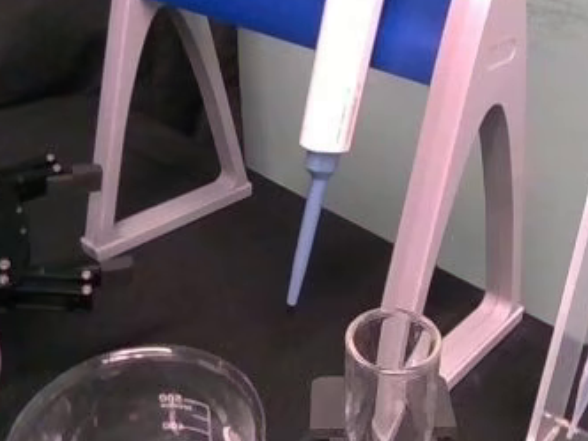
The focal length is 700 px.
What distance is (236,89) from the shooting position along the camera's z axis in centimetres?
100.5

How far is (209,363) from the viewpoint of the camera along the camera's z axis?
12.05 inches

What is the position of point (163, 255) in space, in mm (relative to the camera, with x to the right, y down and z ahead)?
(-107, 29, 587)

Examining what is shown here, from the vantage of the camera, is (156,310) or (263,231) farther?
(263,231)

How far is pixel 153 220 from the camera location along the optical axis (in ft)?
2.015

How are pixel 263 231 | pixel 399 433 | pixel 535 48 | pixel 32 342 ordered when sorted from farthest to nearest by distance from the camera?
pixel 535 48 → pixel 263 231 → pixel 32 342 → pixel 399 433

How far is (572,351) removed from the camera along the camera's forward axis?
1.204ft

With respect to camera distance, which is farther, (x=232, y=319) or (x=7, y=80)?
(x=7, y=80)

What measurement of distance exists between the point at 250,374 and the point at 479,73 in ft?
0.840

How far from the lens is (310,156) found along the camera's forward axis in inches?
14.93

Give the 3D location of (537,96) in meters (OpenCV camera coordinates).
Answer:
(0.281, -0.143, 0.784)

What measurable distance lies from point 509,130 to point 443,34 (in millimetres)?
80

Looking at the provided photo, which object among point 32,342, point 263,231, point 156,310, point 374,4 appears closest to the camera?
point 374,4

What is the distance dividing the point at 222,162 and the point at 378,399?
54.1cm

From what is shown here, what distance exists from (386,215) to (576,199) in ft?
1.026

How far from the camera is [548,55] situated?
75.3 cm

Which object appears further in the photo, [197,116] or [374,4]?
[197,116]

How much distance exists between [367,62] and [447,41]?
4.7 cm

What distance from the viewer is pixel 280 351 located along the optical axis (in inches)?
19.64

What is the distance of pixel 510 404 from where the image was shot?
1.485ft

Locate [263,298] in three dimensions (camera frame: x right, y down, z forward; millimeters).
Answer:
(-23, 60, 547)

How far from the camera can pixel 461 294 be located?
554 mm

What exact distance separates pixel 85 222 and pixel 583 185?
545mm
